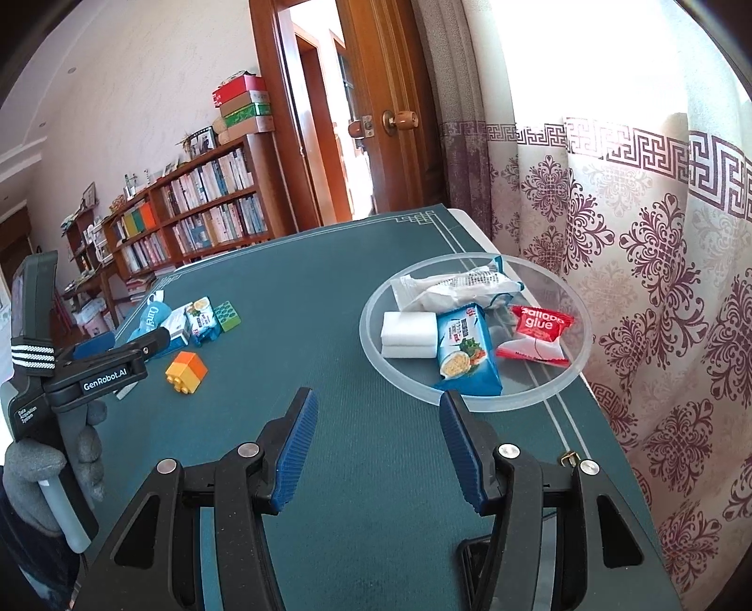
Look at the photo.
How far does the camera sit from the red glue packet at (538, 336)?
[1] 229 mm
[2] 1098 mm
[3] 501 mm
[1] 229 mm
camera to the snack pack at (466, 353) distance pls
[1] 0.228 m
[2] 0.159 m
[1] 0.228 m
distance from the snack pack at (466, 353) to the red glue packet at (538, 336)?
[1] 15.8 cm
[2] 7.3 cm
[2] 7.3 cm
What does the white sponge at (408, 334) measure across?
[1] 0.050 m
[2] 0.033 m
[1] 0.050 m
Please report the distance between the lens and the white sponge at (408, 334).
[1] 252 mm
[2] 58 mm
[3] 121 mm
[1] 252 mm
